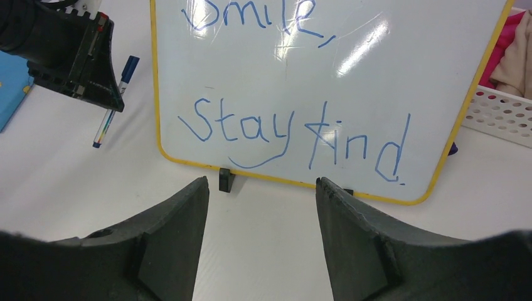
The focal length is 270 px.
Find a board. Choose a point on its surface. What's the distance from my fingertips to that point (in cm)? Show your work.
Where the fingertips would meet: pixel (261, 182), depth ≈ 15.0 cm
Board: pixel (377, 75), depth ≈ 28.0 cm
Ahead = object depth − fingertip depth = 28.0 − 15.0 = 13.0 cm
Right of the fingertips ≈ 11.8 cm
Down from the fingertips ≈ -9.6 cm
Straight-line distance = √(ahead² + right² + down²) = √(13.0² + 11.8² + (-9.6)²) = 20.0 cm
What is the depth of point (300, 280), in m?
0.312
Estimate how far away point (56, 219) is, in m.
0.354
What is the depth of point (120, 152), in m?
0.404
